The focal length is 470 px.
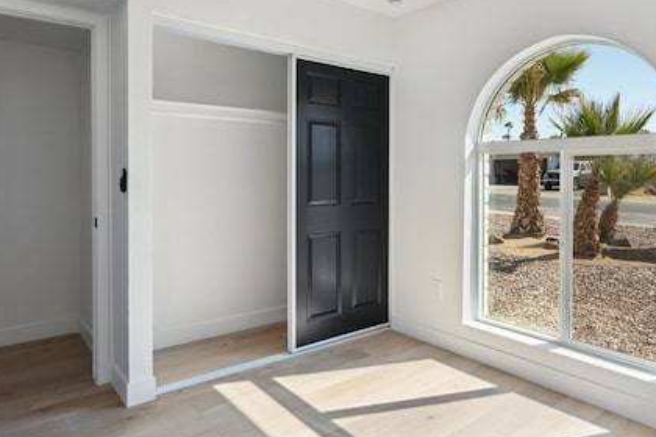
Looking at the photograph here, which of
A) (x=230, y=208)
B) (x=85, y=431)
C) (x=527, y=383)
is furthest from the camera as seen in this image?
(x=230, y=208)

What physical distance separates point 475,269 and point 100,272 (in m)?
2.49

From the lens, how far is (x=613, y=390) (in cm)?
262

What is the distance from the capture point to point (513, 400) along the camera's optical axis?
277cm

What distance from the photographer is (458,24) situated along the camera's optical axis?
3.25 meters

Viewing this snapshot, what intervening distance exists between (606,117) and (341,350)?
7.64 ft

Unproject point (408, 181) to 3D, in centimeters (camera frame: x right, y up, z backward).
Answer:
(65, 30, -375)

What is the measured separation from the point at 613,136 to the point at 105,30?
304cm

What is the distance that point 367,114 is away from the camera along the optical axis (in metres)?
3.67

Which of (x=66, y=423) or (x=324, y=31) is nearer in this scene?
(x=66, y=423)

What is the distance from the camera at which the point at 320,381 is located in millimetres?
3028

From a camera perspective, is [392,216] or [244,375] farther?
[392,216]

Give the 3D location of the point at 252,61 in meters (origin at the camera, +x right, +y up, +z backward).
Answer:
(-0.64, 1.33, -3.93)

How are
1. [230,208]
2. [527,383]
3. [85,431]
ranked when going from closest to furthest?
[85,431] < [527,383] < [230,208]

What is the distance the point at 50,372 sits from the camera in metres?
3.21

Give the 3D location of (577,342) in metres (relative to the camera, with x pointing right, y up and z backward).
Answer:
(1.54, -0.75, -2.95)

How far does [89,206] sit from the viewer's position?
3608 mm

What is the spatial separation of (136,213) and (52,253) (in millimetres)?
1673

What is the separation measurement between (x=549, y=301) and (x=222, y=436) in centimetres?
212

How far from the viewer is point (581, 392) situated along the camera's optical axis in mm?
2758

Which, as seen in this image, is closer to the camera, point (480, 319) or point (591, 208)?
point (591, 208)

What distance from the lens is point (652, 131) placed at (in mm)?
2465

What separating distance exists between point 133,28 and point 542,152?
257 centimetres
